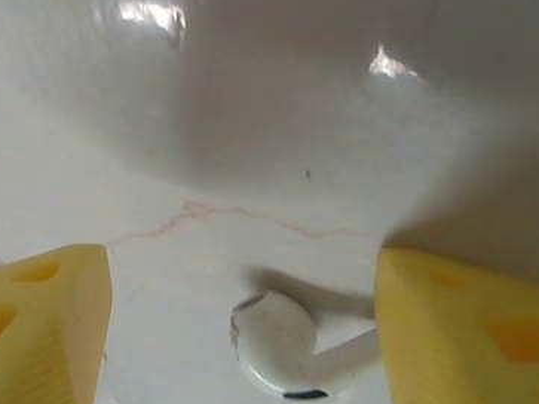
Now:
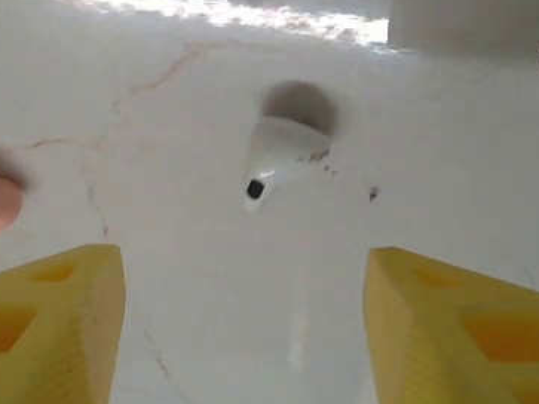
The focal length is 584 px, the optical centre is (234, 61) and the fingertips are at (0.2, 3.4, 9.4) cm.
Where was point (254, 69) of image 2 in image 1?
[259, 240]
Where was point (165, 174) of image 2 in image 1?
[160, 321]
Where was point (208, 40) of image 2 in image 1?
[210, 204]
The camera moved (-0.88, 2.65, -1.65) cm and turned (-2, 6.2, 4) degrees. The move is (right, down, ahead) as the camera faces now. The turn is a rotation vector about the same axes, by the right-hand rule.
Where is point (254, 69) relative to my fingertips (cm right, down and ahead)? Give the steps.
In image 1: (259, 240)
Lens distortion: small
Corrected for the turn = (259, 240) rotated by (2, -6.2, -4) degrees = (207, 218)
Disparity in y = 218 - 69 = 149 px
Pixels from centre = 218 - 61 = 157 px
Depth = (focal length * move down - pixels from centre * move ahead) / disparity = (584 * 2.65 - 157 * (-1.65)) / 149 = (1547.6 - (-259.05)) / 149 = 1806.65 / 149 = 12.1 cm
Right of the camera = (x - centre x) * depth / focal length = (254 - 234) * 12.1 / 584 = 0.4 cm
Down from the camera = (y - centre y) * depth / focal length = (69 - 61) * 12.1 / 584 = 0.2 cm
From the fingertips = (right, down, depth) - fingertips = (0.4, 0.2, 12.1) - (0.2, 3.4, 9.4) = (0.2, -3.2, 2.7) cm
Between the fingers? no
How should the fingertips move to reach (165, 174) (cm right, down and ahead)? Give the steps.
In image 1: (160, 321)
Lens distortion: small
Corrected for the turn = (160, 321) rotated by (2, -6.2, -4) degrees = (114, 308)
Disparity in y = 308 - 174 = 134 px
Pixels from centre = 308 - 61 = 247 px
Depth = (focal length * move down - pixels from centre * move ahead) / disparity = (584 * 2.65 - 247 * (-1.65)) / 134 = (1547.6 - (-407.55)) / 134 = 1955.15 / 134 = 14.6 cm
Right of the camera = (x - centre x) * depth / focal length = (165 - 234) * 14.6 / 584 = -1.7 cm
Down from the camera = (y - centre y) * depth / focal length = (174 - 61) * 14.6 / 584 = 2.8 cm
From the fingertips = (right, down, depth) - fingertips = (-1.7, 2.8, 14.6) - (0.2, 3.4, 9.4) = (-1.9, -0.6, 5.2) cm
Between the fingers? no
